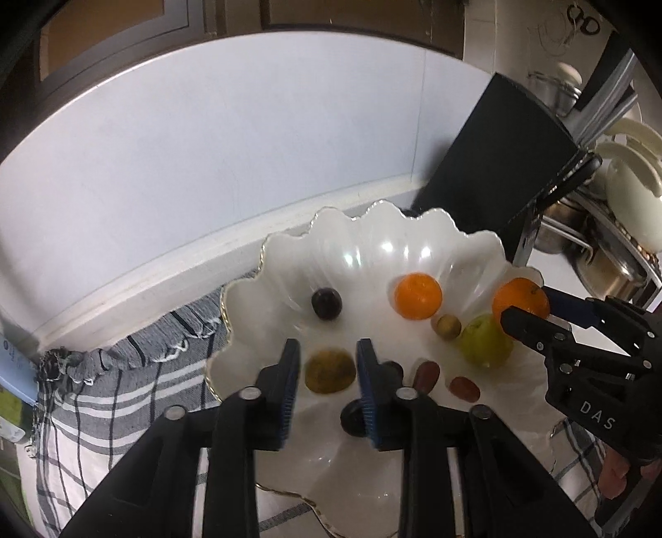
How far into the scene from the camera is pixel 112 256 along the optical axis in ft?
0.615

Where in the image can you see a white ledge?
(165, 285)

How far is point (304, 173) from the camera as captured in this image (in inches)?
10.02

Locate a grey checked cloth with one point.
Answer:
(123,392)

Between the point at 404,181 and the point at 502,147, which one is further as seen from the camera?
the point at 404,181

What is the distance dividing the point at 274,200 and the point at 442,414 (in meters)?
0.248

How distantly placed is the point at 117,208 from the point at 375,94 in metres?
0.285

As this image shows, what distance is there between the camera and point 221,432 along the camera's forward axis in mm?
56

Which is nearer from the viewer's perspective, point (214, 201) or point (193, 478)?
point (193, 478)

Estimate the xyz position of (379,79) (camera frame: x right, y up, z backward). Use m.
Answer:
(0.055, 0.219, -0.208)

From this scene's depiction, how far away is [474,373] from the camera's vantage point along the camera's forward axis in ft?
0.614

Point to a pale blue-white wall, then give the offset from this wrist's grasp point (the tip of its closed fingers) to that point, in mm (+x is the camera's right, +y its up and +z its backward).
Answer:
[215,165], offset (-102, 140, -67)

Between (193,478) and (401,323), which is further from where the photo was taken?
(401,323)

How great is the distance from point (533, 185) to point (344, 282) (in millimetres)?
211

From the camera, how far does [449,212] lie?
0.274 meters

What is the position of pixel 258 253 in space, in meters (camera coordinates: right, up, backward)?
(-0.075, 0.031, -0.269)

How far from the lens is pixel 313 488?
0.109 m

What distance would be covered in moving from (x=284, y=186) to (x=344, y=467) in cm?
26.0

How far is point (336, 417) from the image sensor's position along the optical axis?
0.173 m

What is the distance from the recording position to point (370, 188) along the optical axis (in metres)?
0.313
